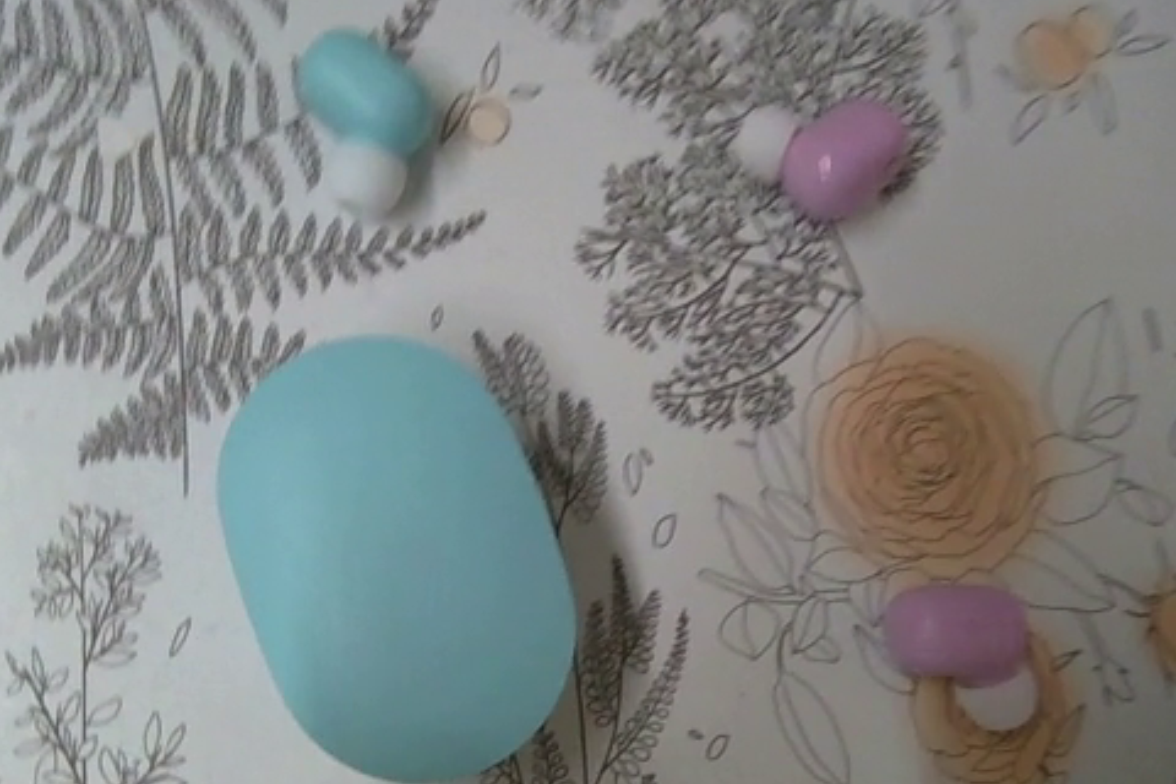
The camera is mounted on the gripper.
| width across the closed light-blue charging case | 0.041 m |
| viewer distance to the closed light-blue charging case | 0.123 m |
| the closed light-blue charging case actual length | 0.059 m |
